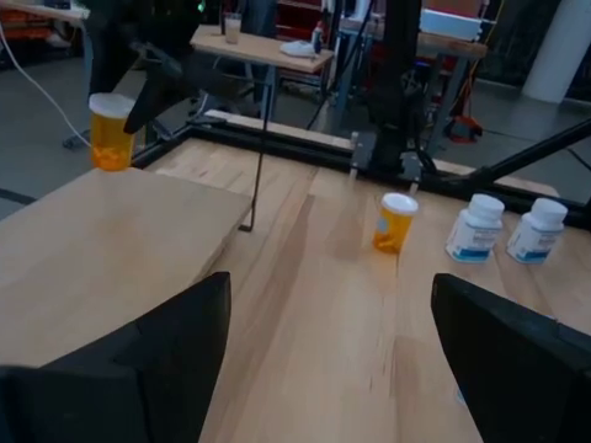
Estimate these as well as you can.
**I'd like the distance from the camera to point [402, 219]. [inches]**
Roughly 19.2 inches.

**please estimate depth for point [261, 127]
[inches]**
Point [261, 127] sits about 31.7 inches away.

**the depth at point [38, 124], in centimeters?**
Approximately 276.1 centimeters.

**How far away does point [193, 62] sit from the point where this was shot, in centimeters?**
Its depth is about 33.5 centimeters.

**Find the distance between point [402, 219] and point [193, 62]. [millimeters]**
I'd say 295 millimeters.

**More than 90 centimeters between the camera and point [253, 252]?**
No

